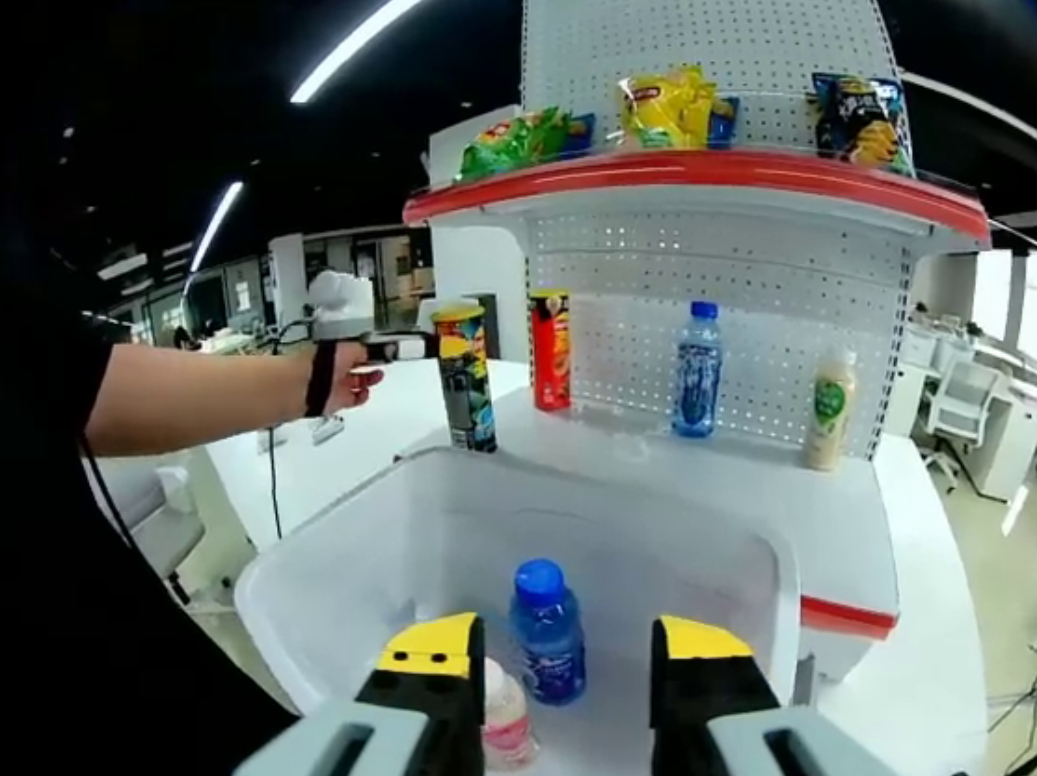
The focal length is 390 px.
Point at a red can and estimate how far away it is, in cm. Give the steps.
Position in the image: (552, 350)
Endpoints: (548, 292), (554, 409)
Apparent size = √((554 − 548)² + (409 − 292)²) = 117 px
True size ≈ 20.5 cm
Distance = focal length × true size / apparent size = 390 × 20.5 / 117 = 68.3 cm
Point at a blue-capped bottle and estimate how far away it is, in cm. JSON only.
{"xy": [546, 629], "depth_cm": 29.6}
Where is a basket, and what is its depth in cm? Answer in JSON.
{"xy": [332, 561], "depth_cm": 32.8}
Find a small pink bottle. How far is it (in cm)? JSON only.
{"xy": [507, 713], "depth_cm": 23.9}
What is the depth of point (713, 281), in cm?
57.1
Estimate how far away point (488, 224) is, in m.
0.617
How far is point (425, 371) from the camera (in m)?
1.545
